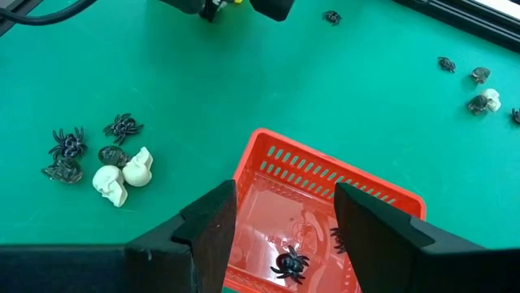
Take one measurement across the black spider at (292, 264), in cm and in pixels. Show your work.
Actual size ≈ 2.3 cm
Endpoints: (284, 278), (299, 254)
Size in pixels = sqrt((299 - 284)^2 + (278 - 254)^2) = 28 px
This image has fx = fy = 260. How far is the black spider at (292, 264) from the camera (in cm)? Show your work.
Distance from the camera = focal length * actual size / size in pixels = 260 * 2.3 / 28 = 21.4 cm
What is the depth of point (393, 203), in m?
0.228
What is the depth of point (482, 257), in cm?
4.2
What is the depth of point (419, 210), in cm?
21.3
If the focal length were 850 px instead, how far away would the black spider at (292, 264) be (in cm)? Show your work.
Distance from the camera = focal length * actual size / size in pixels = 850 * 2.3 / 28 = 69.8 cm
